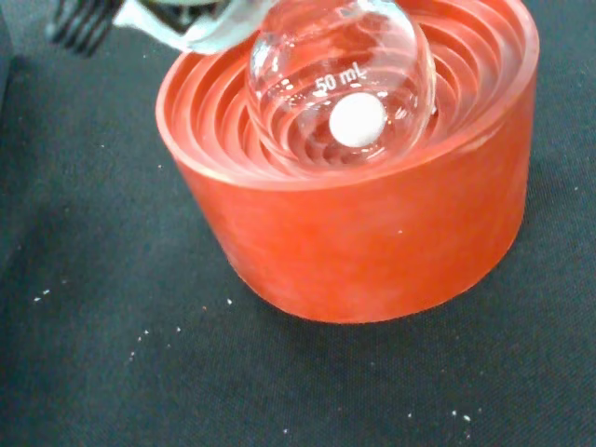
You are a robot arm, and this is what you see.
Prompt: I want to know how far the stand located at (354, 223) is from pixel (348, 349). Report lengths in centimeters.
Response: Just about 3.9 centimeters.

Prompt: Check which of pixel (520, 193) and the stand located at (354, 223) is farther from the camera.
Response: pixel (520, 193)

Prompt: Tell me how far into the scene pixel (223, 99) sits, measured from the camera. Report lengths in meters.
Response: The depth is 0.162 meters.

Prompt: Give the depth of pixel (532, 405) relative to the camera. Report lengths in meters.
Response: The camera is 0.124 meters from pixel (532, 405).

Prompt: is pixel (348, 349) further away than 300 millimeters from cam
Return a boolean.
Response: False

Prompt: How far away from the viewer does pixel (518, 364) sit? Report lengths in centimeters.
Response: That's 13.1 centimeters.

